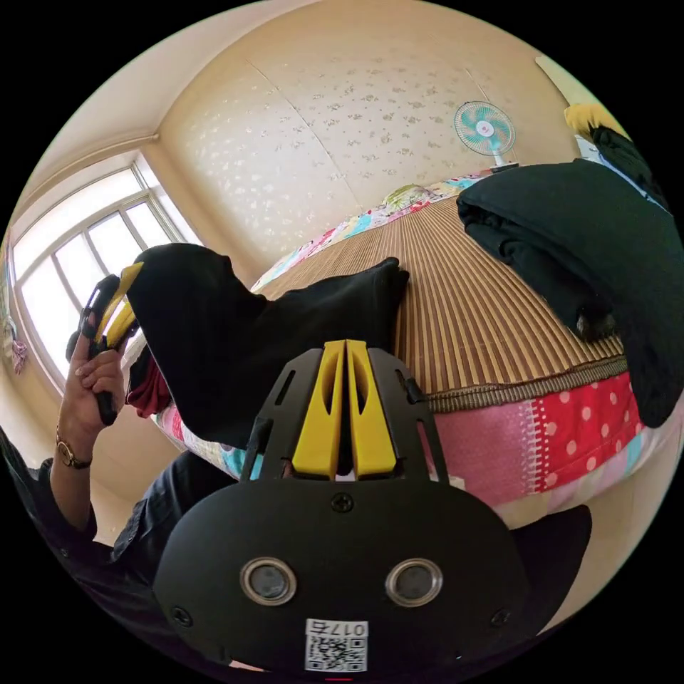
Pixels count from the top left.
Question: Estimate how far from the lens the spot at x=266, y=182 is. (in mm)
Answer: 1636 mm or so.

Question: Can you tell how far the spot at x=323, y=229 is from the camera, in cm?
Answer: Its depth is about 192.3 cm.

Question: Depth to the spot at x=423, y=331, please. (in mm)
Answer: About 222 mm from the camera.

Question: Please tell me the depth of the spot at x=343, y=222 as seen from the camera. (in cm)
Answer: 182.0 cm.

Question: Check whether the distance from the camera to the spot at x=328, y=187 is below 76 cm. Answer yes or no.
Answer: No.

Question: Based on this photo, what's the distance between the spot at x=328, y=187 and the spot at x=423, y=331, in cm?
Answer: approx 211.8 cm

